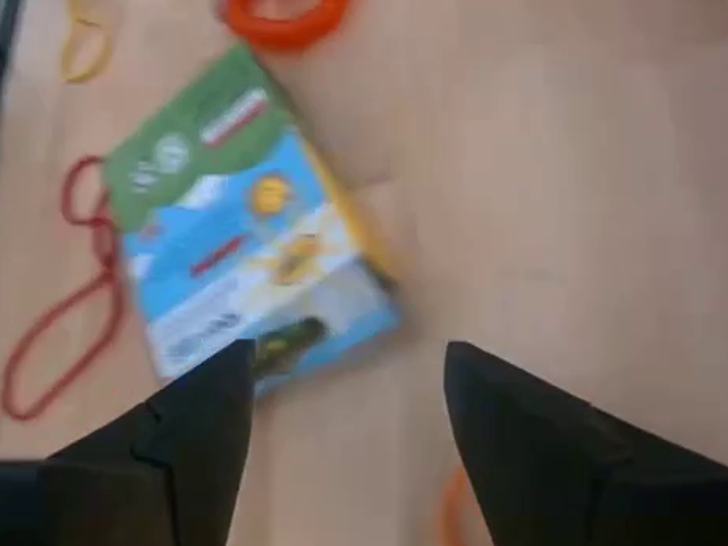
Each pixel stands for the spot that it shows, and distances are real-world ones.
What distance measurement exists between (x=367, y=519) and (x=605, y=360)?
74 mm

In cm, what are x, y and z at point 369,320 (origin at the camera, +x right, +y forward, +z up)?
(0.1, 13.6, -1.2)

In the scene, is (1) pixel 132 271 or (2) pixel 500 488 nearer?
(2) pixel 500 488

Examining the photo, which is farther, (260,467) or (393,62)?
(393,62)

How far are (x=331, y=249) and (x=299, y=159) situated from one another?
31mm

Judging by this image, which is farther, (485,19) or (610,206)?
(485,19)

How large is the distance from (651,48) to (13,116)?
12.15 inches

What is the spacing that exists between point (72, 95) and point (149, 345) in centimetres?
15.7

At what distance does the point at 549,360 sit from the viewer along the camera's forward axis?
0.440 feet

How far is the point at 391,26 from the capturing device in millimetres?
182

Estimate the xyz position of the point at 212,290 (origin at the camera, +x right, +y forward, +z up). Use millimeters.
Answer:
(-45, 150, -5)

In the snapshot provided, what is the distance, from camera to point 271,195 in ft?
0.493

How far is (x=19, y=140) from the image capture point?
265 mm

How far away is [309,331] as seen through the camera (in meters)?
0.140

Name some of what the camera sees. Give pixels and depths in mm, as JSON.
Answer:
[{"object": "box", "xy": [249, 280], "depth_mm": 146}]

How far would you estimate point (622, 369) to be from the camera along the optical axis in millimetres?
128

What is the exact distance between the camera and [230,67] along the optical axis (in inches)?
6.75

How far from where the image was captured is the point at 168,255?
0.524 feet
